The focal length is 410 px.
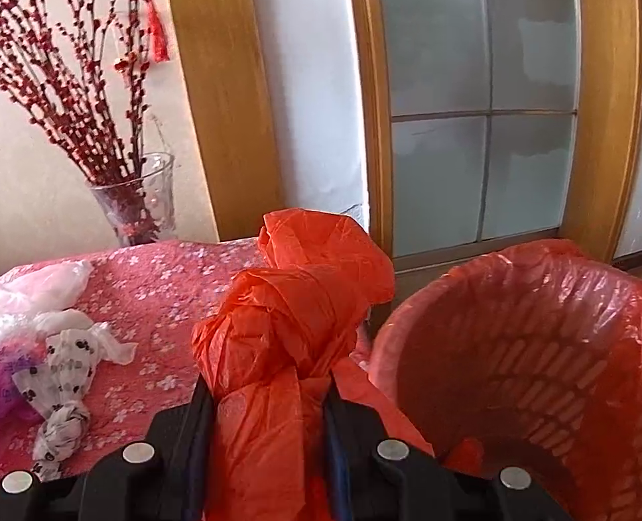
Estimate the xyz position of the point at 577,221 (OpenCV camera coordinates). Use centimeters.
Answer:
(104.6, -16.3, 141.9)

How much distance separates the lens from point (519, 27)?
1.095 m

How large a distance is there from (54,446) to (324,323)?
0.195 metres

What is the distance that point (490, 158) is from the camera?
1338 mm

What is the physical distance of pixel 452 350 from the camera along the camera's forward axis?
0.311 m

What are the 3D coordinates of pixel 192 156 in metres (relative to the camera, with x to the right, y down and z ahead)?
(-0.274, -0.226, 0.833)

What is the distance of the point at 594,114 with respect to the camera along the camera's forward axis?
1.182 meters

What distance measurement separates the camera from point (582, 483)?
12.39 inches

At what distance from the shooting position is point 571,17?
3.561 ft

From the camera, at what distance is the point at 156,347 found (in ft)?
0.896

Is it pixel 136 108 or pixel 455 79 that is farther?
pixel 455 79

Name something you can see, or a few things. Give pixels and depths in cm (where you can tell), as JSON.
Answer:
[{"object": "knotted orange plastic bag", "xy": [288, 318], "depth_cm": 10.4}, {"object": "pink trash basket", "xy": [560, 371], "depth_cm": 34.0}, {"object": "wooden-framed glass door", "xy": [480, 93]}, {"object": "spotted white bag", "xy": [65, 371], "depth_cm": 23.2}]

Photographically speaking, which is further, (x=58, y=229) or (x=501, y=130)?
(x=501, y=130)

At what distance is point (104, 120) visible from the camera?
0.492 m

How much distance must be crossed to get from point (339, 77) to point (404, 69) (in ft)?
1.397

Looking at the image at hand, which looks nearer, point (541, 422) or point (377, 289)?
point (377, 289)

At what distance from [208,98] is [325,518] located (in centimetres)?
81.2

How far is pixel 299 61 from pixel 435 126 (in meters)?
0.622
